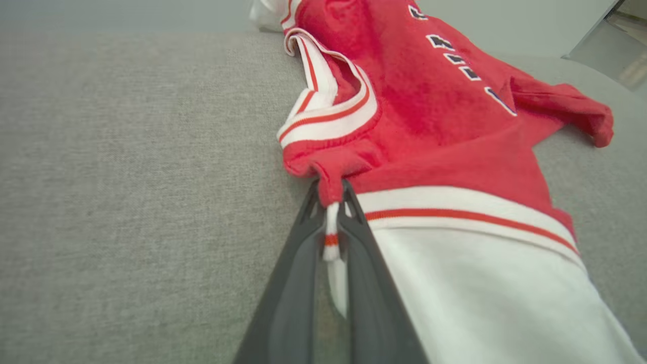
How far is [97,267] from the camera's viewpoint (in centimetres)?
9.7

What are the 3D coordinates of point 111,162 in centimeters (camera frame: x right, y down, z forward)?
(-11.1, -0.6, 12.7)

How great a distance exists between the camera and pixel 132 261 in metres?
0.101

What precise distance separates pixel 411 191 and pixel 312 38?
0.170 meters

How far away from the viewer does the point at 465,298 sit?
0.317 feet

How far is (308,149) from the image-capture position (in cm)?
12.4

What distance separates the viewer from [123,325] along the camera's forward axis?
0.088m

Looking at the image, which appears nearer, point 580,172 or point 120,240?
point 120,240

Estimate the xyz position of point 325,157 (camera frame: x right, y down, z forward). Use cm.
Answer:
(0.1, -0.8, 11.8)

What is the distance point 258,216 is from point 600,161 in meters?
0.287

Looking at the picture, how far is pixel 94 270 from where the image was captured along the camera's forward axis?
96 millimetres

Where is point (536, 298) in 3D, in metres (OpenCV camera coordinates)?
(0.082, 0.048, 0.091)

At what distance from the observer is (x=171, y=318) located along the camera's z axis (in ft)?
0.302

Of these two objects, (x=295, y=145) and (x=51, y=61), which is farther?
(x=51, y=61)

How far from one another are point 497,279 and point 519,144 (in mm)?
84

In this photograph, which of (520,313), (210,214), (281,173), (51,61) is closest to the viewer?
(520,313)

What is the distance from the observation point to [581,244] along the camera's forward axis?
0.145m

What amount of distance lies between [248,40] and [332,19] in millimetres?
86

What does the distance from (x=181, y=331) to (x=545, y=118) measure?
0.988ft

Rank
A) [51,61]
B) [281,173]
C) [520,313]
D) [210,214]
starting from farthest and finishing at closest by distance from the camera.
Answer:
[51,61], [281,173], [210,214], [520,313]

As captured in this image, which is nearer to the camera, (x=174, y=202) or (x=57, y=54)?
(x=174, y=202)

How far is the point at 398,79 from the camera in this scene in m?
0.178

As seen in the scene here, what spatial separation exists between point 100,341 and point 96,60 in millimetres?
201
